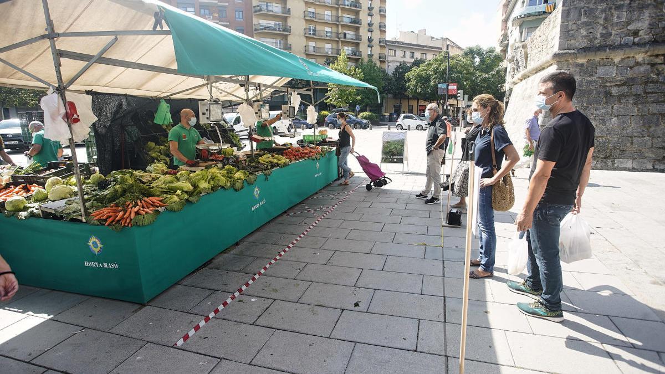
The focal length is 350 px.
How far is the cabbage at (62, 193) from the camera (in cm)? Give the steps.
Edges: (47, 195), (73, 189)
Actual size ≈ 33.6 cm
Size in the image = √((73 − 47)² + (195 − 189)²) = 27 px
Depth = focal length × actual size ÷ size in the image = 350 × 33.6 ÷ 27 = 435.6 cm
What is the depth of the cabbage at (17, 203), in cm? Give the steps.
Edges: (4, 203), (26, 203)
Actual size ≈ 25.1 cm
Size in the image = 26 − 4 = 22 px
Depth = focal length × actual size ÷ size in the image = 350 × 25.1 ÷ 22 = 399.3 cm
